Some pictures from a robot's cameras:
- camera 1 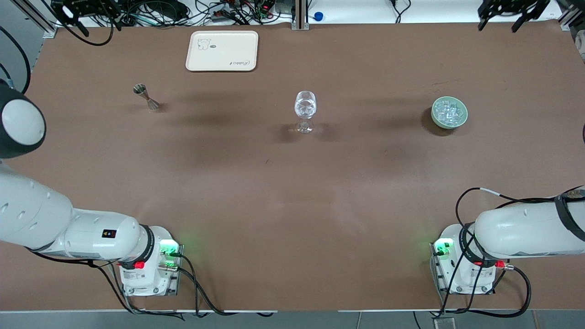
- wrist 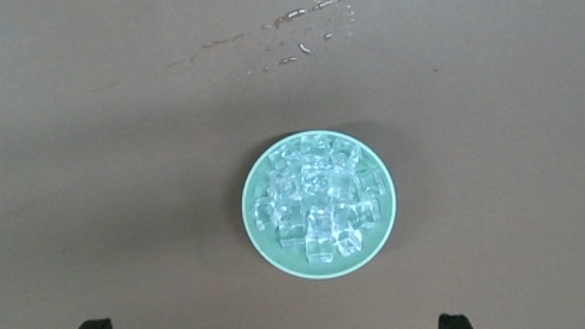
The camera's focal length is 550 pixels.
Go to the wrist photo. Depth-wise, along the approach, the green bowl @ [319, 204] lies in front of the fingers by 0.332 metres.
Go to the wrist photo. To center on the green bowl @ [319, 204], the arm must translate right.
